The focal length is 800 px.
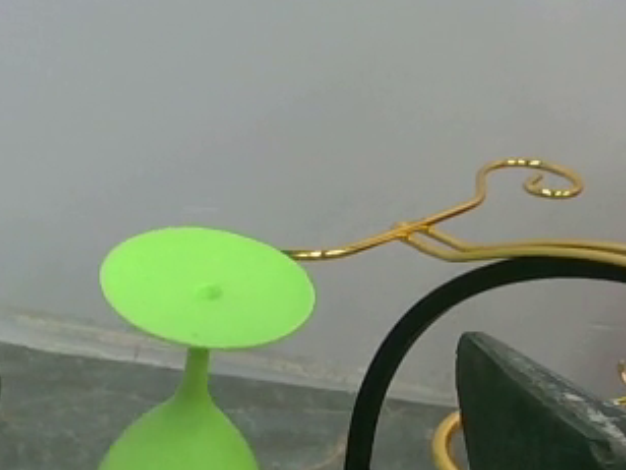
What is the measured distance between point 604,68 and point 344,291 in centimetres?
24.5

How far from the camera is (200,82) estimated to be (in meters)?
0.56

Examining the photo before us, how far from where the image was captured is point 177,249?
0.966 ft

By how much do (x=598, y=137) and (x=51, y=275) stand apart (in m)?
0.42

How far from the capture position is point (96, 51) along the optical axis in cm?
54.6

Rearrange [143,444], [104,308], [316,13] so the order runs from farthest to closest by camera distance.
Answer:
[104,308] > [316,13] > [143,444]

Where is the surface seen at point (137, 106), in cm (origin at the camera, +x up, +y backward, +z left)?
(9.2, -56.3, 12.7)

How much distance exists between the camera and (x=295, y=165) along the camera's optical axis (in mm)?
586

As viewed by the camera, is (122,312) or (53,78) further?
(53,78)

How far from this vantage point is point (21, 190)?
0.59 metres

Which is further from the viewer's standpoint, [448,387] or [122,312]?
[448,387]

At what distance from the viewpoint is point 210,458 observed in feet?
0.97

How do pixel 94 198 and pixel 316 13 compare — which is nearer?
pixel 316 13

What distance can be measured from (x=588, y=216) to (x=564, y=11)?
155 millimetres

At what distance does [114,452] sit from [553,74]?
40.3 cm

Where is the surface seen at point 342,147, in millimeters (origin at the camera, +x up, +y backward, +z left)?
(63, -580, -20)

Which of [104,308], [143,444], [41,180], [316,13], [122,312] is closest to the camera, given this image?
[122,312]

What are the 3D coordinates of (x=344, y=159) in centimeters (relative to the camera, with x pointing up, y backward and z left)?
(5.4, -58.4, -2.1)

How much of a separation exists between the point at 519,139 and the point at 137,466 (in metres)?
0.39

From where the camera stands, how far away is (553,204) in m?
0.61

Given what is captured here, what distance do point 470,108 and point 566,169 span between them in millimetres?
86

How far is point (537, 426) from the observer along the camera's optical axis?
0.368 ft

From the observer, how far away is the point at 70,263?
0.62 metres
